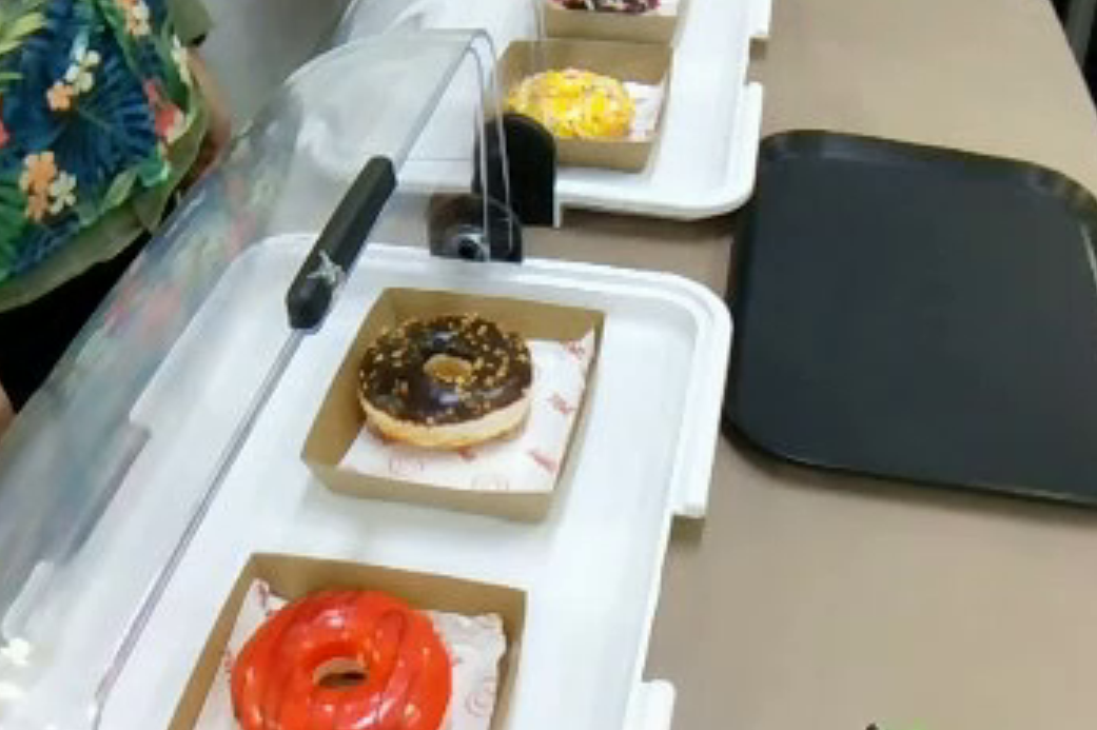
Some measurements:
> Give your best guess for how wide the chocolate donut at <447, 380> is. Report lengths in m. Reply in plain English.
From the image, the width of the chocolate donut at <447, 380> is estimated at 0.091 meters.
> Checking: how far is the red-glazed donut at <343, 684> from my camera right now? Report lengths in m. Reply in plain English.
The distance between the lens and the red-glazed donut at <343, 684> is 0.470 meters.
